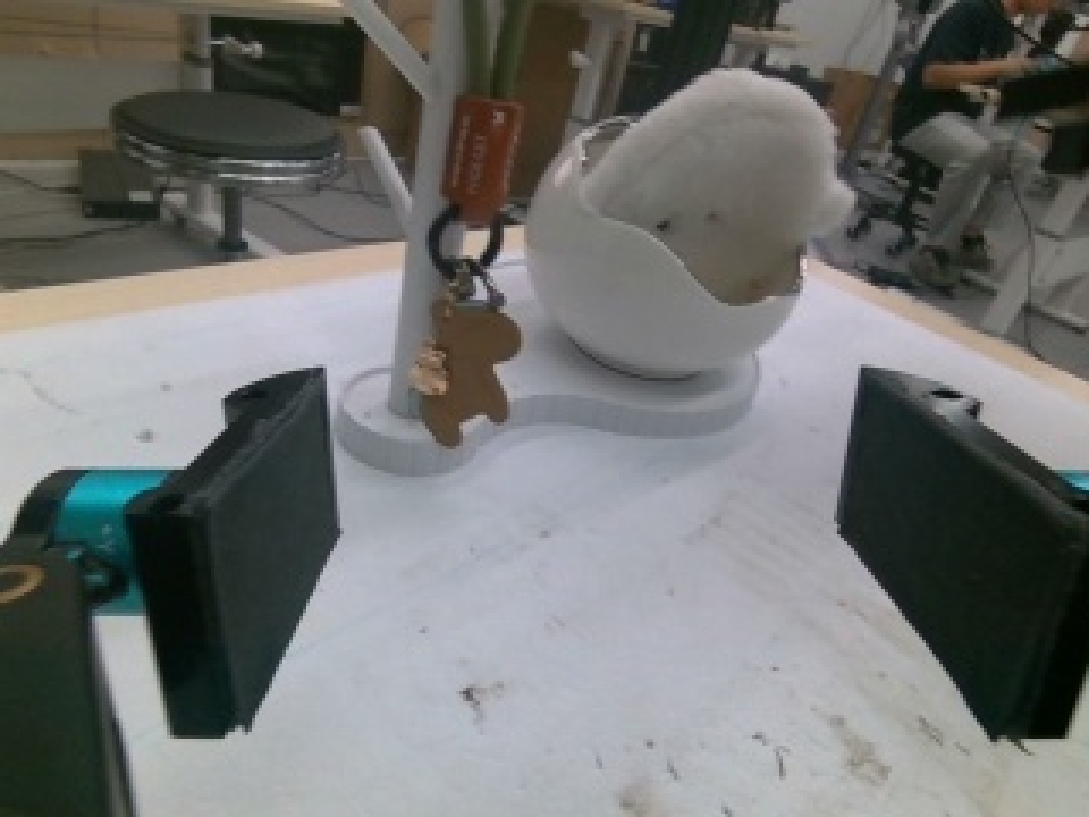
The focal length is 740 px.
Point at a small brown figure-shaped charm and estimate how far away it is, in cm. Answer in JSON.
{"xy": [478, 331], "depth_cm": 25.2}
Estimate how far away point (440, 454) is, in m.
0.282
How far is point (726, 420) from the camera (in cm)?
35.8
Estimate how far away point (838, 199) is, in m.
0.329
